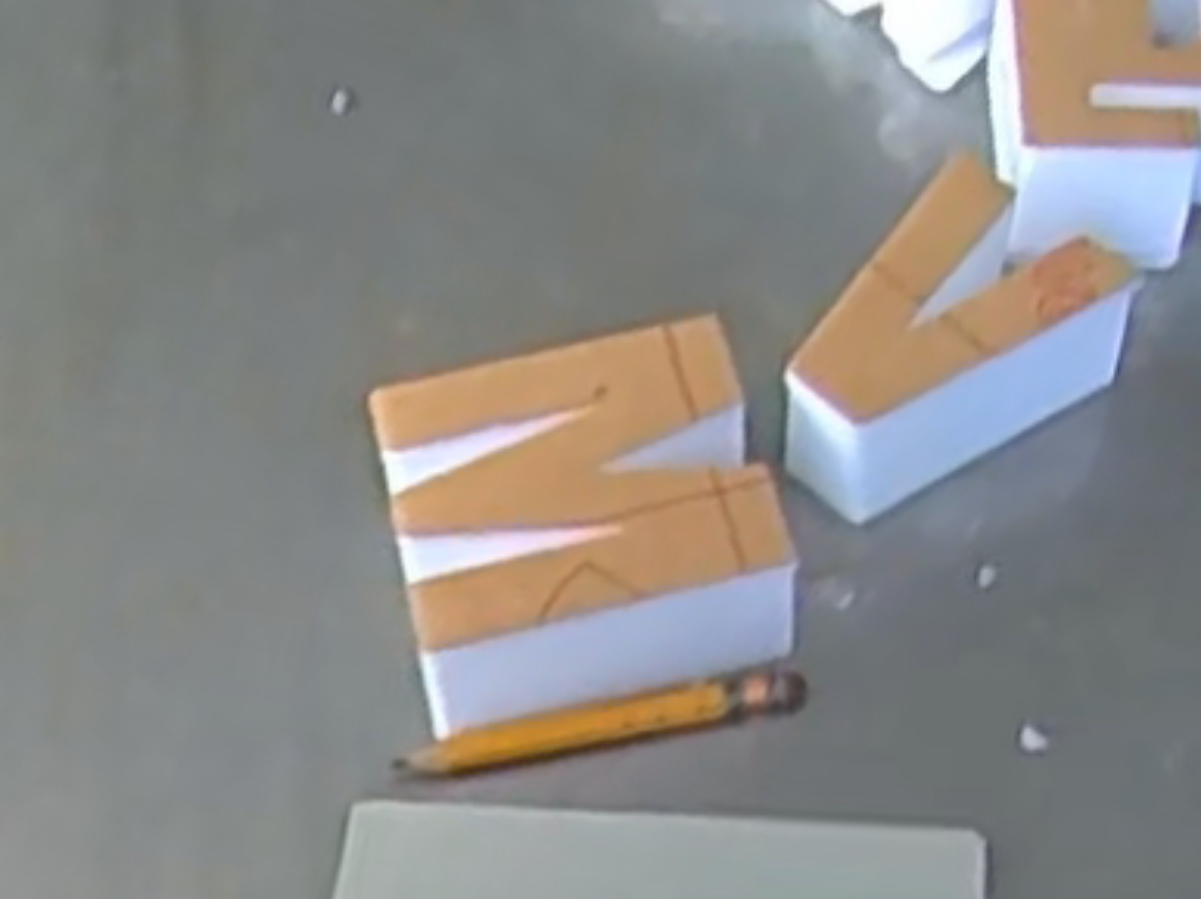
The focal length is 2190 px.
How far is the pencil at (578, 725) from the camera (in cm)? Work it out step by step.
Edges: (398, 767), (805, 685)
Physical span across the line of sight ≈ 9.3 cm
Span in pixels = √((805 - 398)² + (767 - 685)²) = 415 px
Distance = focal length × physical span / span in pixels = 2190 × 9.3 / 415 = 49.1 cm
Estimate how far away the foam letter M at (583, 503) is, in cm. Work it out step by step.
Edges: (399, 568), (775, 484)
Physical span across the line of sight ≈ 8.9 cm
Span in pixels = √((775 - 399)² + (568 - 484)²) = 385 px
Distance = focal length × physical span / span in pixels = 2190 × 8.9 / 385 = 50.6 cm
